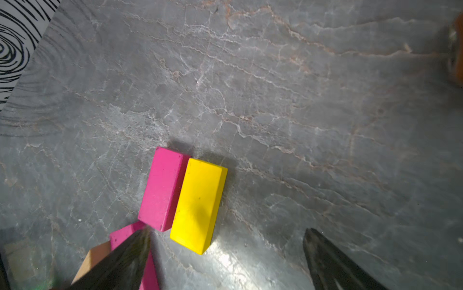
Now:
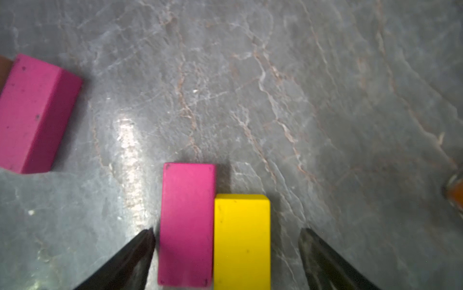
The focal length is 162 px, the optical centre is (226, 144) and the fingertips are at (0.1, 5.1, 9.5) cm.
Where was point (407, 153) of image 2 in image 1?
[389, 83]
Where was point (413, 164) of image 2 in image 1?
[403, 86]
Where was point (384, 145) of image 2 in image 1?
[363, 94]
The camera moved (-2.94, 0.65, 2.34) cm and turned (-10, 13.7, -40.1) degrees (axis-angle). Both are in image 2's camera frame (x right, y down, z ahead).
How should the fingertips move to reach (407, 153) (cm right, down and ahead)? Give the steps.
Match in image 1: (389, 83)
Lens distortion: small
Corrected for the turn = (389, 83) rotated by (10, -13.7, 40.1) degrees = (338, 157)
Shift in x = 338 - 407 = -69 px
Pixels from centre = 338 - 226 = 112 px
Depth = (focal length × move right - pixels from centre × move ahead) / shift = (162 × (-2.94) - 112 × 2.34) / (-69) = (-476.28 - 262.08) / (-69) = -738.36 / (-69) = 10.7 cm
Right of the camera = (x - centre x) × depth / focal length = (407 - 226) × 10.7 / 162 = 12.0 cm
Down from the camera = (y - centre y) × depth / focal length = (153 - 144) × 10.7 / 162 = 0.6 cm
From the fingertips = (right, down, depth) - fingertips = (12.0, 0.6, 10.7) - (0.1, 5.1, 9.5) = (11.9, -4.5, 1.2) cm
Between the fingers? no
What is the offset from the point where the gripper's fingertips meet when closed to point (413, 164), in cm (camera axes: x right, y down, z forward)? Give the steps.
Match in image 1: (403, 86)
Lens distortion: small
Corrected for the turn = (403, 86) rotated by (10, -13.7, 40.1) degrees = (342, 166)
Shift in x = 342 - 413 = -71 px
Pixels from centre = 342 - 226 = 116 px
Depth = (focal length × move right - pixels from centre × move ahead) / shift = (162 × (-2.94) - 116 × 2.34) / (-71) = (-476.28 - 271.44) / (-71) = -747.72 / (-71) = 10.5 cm
Right of the camera = (x - centre x) × depth / focal length = (413 - 226) × 10.5 / 162 = 12.1 cm
Down from the camera = (y - centre y) × depth / focal length = (164 - 144) × 10.5 / 162 = 1.3 cm
From the fingertips = (right, down, depth) - fingertips = (12.1, 1.3, 10.5) - (0.1, 5.1, 9.5) = (12.0, -3.8, 1.0) cm
Between the fingers? no
